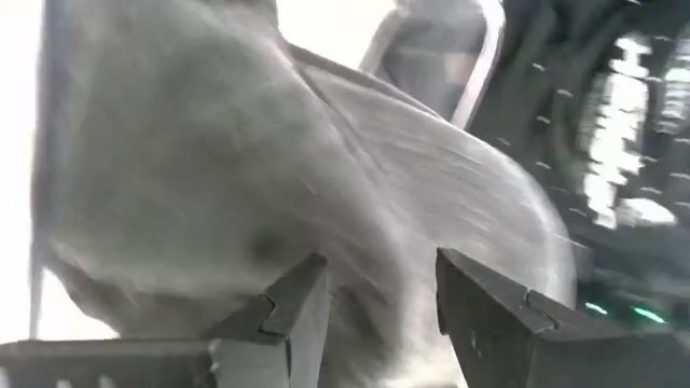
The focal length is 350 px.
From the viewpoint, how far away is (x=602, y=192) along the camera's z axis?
66.6cm

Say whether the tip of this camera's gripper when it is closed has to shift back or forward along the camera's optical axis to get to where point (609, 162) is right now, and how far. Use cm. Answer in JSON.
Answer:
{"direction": "forward", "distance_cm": 54.1}

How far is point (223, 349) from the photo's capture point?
3.6 cm

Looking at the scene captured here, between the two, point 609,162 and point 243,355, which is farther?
point 609,162

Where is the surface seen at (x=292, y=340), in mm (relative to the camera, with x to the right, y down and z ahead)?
(-10, 25, 61)

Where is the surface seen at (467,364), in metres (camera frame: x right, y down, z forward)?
(0.029, 0.041, 0.085)

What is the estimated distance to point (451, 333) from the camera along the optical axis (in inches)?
3.71

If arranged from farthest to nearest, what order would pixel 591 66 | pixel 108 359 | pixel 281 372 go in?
pixel 591 66, pixel 281 372, pixel 108 359

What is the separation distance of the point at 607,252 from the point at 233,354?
848 mm

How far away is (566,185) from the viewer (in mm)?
682

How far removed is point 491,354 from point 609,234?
2.555ft

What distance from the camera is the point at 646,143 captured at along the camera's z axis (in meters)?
0.624

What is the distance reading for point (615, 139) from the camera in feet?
2.097

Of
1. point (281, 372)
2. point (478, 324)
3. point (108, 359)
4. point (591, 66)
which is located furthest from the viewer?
point (591, 66)

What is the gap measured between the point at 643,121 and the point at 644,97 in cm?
4.1

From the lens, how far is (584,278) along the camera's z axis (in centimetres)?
72.0

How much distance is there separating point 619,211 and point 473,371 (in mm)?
763

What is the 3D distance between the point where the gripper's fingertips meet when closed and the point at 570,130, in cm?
69.9

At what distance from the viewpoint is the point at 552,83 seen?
640 millimetres

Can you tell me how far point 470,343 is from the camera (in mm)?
83

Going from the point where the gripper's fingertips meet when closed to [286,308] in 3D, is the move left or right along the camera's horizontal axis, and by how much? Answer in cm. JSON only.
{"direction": "left", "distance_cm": 2.2}

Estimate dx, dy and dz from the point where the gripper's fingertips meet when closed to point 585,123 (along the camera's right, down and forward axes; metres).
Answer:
(0.435, -0.158, 0.535)

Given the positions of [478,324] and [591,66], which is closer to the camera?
[478,324]

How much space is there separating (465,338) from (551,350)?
0.032m

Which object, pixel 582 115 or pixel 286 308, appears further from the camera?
pixel 582 115

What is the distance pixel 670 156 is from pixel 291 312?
81.0cm

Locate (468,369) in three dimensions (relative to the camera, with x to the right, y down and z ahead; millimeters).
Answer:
(29, 42, 84)
